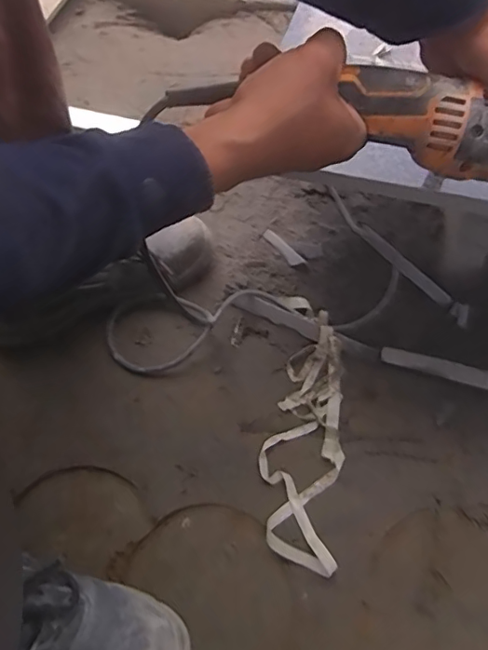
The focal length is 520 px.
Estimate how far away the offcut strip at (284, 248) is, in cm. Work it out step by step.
Endpoints: (264, 232), (300, 265)
Physical span ≈ 6.7 cm
Span in the image = √((300 - 264)² + (265 - 232)²) = 49 px
Distance from the camera = focal length · physical span / span in the image = 520 · 6.7 / 49 = 71.1 cm
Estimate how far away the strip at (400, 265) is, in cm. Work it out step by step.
Endpoints: (357, 226), (449, 305)
Physical span ≈ 15.8 cm
Span in the image = √((449 - 357)² + (305 - 226)²) = 121 px
Distance from the camera = focal length · physical span / span in the image = 520 · 15.8 / 121 = 67.9 cm
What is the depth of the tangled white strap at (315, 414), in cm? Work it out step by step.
Endpoints: (321, 311), (302, 567)
Physical span ≈ 27.8 cm
Span in the image = √((321 - 302)² + (567 - 311)²) = 257 px
Distance from the camera = focal length · physical span / span in the image = 520 · 27.8 / 257 = 56.2 cm
